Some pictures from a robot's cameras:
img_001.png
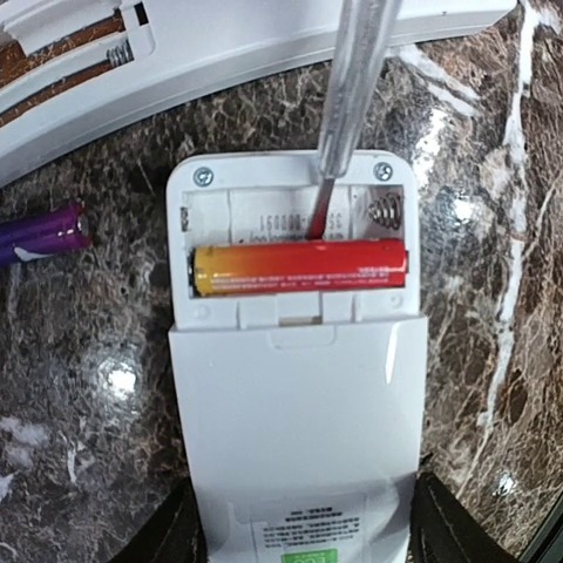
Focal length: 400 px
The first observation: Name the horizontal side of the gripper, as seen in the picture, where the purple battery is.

left

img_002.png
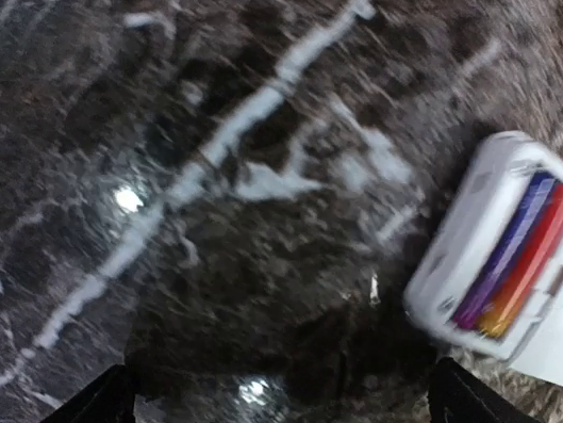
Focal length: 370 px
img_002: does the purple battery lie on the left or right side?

right

